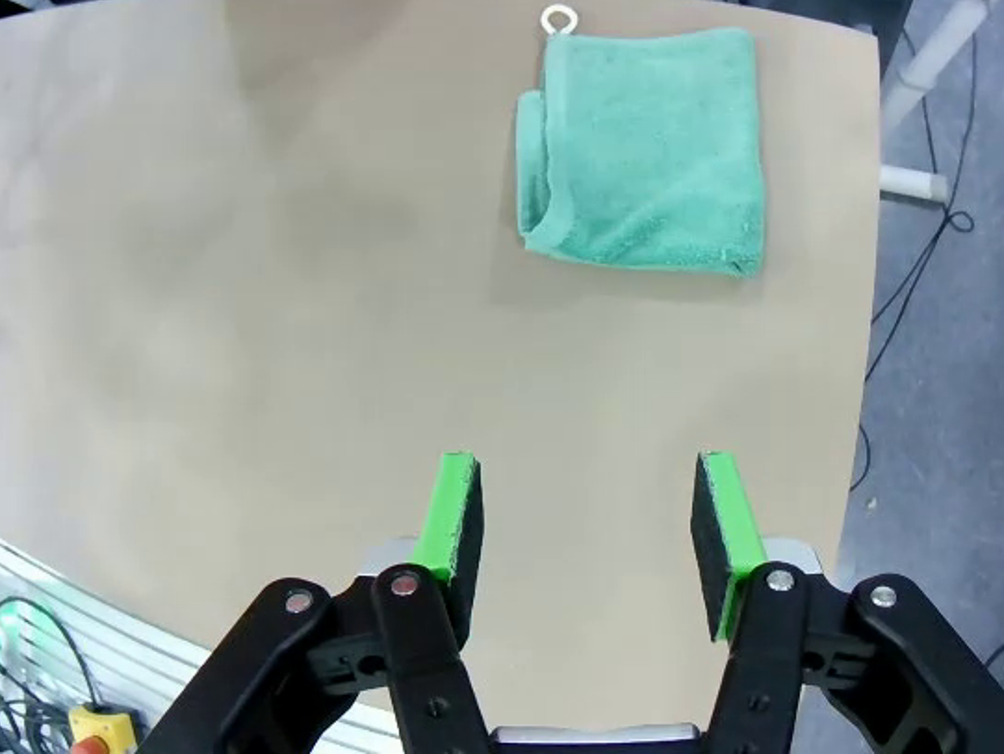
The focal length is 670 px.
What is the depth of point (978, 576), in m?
1.234
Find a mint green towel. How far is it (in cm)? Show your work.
Location: (639, 132)
Endpoints: (516, 153), (758, 153)
Size in the image = 758 − 516 = 242 px
Actual size ≈ 17.5 cm
Distance = focal length × actual size / size in the image = 670 × 17.5 / 242 = 48.5 cm
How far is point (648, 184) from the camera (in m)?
0.465
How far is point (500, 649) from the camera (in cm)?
44.6
